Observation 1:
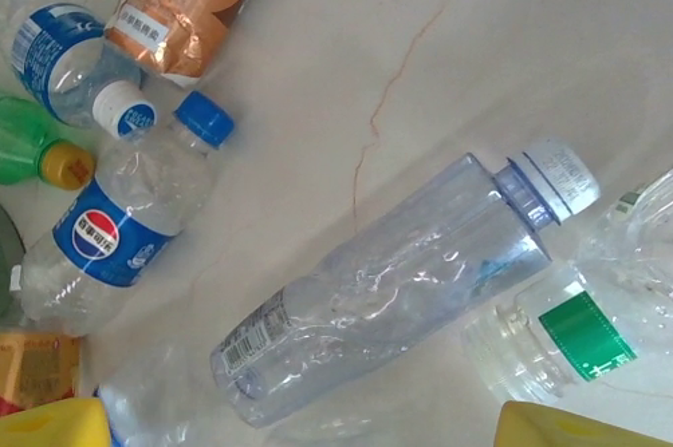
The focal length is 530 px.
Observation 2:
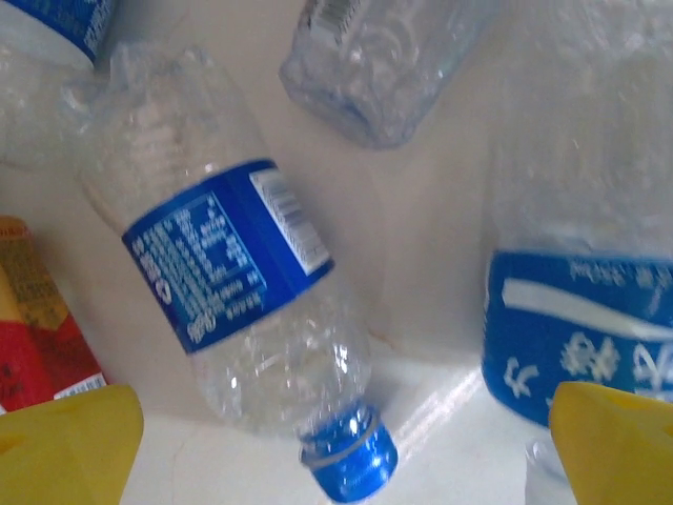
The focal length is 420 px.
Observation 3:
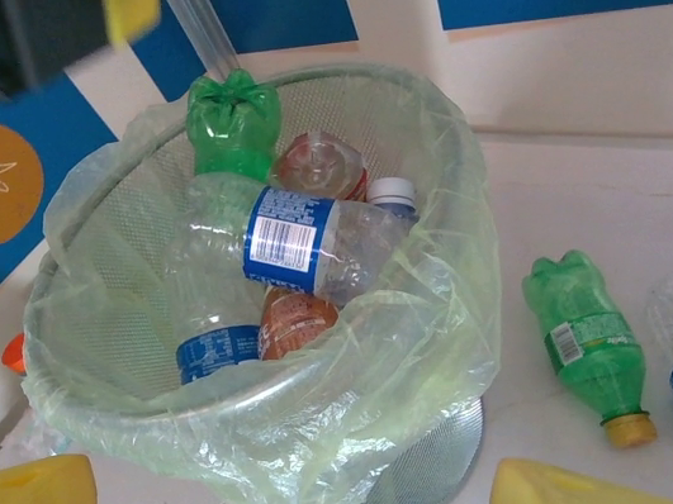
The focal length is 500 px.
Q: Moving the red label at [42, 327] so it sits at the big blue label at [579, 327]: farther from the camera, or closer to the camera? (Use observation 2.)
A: closer
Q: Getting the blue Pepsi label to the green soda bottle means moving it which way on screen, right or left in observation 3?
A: right
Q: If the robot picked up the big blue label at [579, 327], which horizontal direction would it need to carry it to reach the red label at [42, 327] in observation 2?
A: left
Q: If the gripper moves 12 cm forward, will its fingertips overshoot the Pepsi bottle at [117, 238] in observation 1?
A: No.
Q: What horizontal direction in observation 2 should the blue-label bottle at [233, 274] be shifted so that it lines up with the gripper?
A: right
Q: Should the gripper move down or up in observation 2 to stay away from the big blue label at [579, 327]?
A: down
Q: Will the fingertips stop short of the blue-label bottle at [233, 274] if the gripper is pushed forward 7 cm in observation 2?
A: No.
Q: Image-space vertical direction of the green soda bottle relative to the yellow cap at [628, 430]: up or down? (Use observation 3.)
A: up
